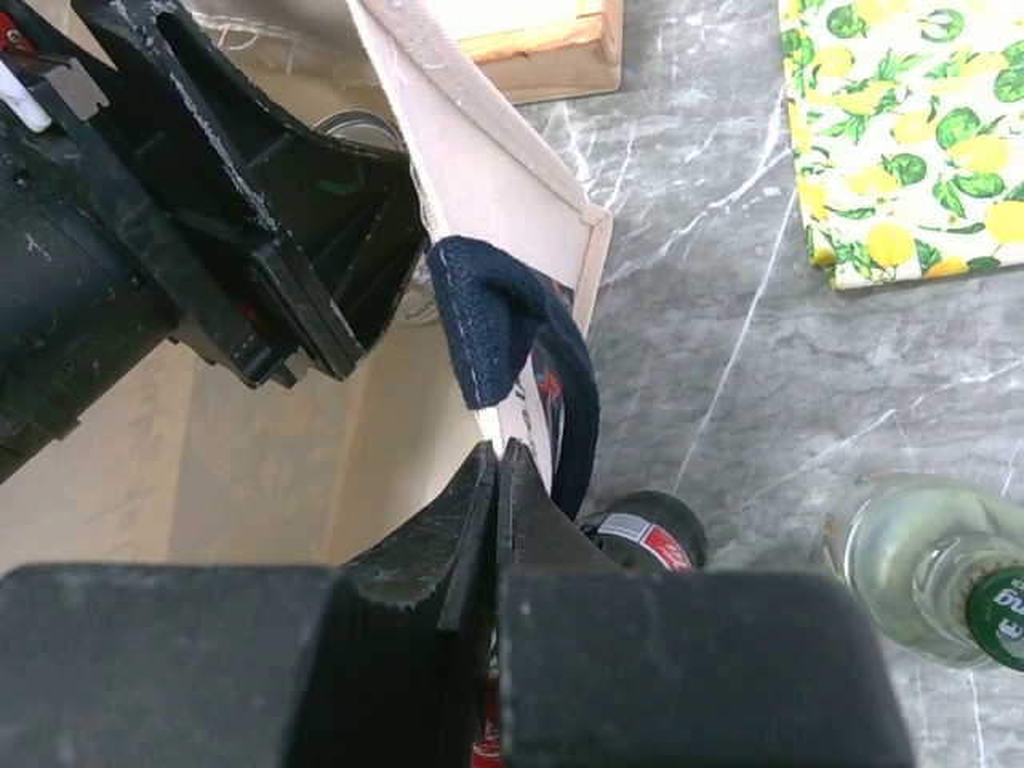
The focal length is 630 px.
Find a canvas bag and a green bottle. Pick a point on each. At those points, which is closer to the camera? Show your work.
Canvas bag: pixel (189, 468), depth ≈ 29.1 cm
Green bottle: pixel (925, 548), depth ≈ 19.7 cm
Depths: 19.7 < 29.1
Answer: green bottle
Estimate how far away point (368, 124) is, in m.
0.225
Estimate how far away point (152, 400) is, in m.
0.264
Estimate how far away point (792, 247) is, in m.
0.344
